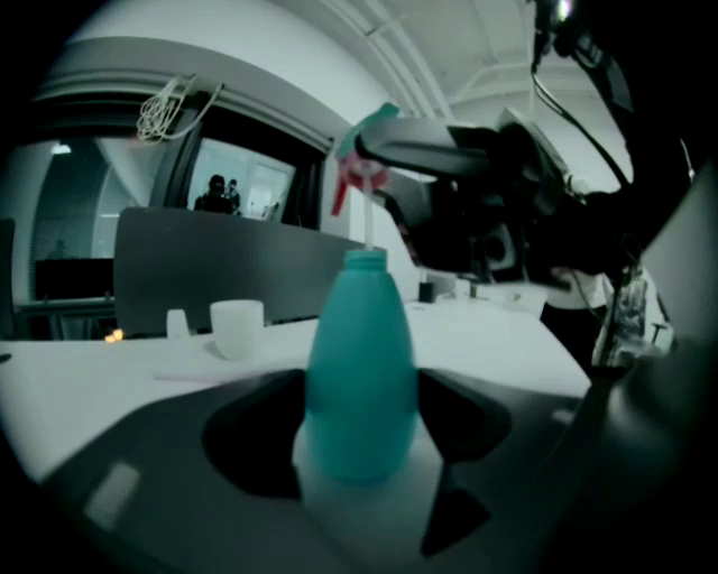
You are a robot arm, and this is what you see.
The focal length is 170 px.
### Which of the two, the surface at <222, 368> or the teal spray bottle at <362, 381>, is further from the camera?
surface at <222, 368>

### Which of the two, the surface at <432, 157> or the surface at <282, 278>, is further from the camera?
surface at <282, 278>

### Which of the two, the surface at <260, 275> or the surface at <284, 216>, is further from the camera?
surface at <284, 216>

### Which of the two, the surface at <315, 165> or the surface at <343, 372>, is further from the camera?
surface at <315, 165>

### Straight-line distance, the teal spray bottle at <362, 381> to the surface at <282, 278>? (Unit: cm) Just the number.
36.8

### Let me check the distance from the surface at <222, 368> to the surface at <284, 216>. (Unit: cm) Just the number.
110.4

